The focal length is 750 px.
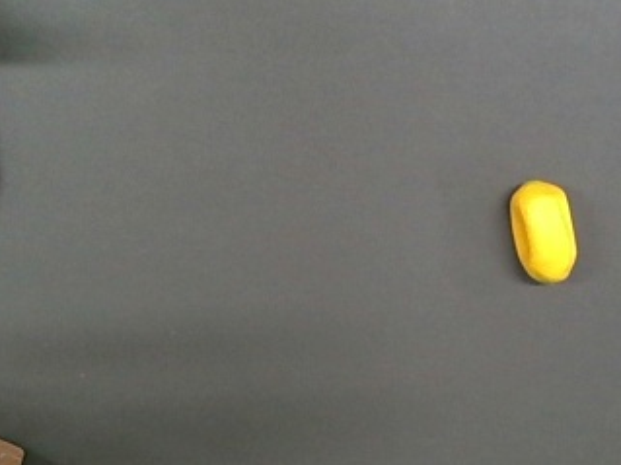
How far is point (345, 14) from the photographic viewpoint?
579 millimetres

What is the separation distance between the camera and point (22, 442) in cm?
67.3

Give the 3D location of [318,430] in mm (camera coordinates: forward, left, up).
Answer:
(645, -8, -171)

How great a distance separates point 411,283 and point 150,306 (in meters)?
0.21

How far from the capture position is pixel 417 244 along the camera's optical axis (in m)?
0.61

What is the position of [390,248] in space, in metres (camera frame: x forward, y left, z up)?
(0.609, -0.066, -0.013)

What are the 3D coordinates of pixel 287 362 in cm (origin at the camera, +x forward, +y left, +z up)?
(63.6, 1.8, -11.0)

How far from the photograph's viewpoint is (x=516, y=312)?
1.997ft

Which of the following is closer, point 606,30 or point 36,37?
point 606,30

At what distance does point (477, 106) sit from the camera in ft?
1.91

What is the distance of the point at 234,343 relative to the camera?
638 millimetres

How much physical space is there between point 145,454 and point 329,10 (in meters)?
0.40

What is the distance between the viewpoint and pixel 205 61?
1.957 feet

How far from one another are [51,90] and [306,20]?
0.20m

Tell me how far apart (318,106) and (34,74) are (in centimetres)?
22.0

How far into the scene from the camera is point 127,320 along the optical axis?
2.108 ft

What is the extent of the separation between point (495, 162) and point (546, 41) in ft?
0.33

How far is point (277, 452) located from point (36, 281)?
0.804ft

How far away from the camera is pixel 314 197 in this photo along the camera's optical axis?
60.8cm

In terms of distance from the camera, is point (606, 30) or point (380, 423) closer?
point (606, 30)

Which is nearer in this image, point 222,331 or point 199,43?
point 199,43
